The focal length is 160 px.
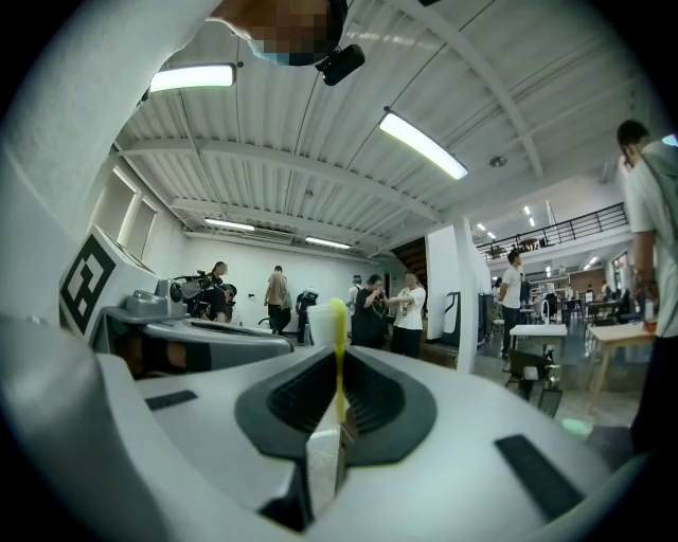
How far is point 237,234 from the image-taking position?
9.697 feet

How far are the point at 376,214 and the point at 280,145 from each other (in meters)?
1.725

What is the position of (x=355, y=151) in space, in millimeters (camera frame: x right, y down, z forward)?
(160, -1270, 1501)

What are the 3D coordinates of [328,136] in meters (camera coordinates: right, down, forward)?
(-0.117, -1.325, 1.318)

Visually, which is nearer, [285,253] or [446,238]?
[446,238]

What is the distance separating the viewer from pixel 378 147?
143.7cm

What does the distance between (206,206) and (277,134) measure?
177.2 centimetres

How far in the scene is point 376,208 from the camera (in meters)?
2.378

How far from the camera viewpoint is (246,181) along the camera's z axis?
5.790ft

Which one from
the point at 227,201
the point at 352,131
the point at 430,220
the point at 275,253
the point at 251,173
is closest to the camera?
the point at 352,131

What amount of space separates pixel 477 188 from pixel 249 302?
470.7 centimetres

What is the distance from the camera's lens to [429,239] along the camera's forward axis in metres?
2.779

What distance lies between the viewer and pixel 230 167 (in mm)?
1519

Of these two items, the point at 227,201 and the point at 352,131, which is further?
the point at 227,201

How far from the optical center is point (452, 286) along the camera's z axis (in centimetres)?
247.4

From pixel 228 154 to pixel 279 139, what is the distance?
24.92 inches

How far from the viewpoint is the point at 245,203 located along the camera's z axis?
84.30 inches

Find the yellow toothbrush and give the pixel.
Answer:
(337, 348)
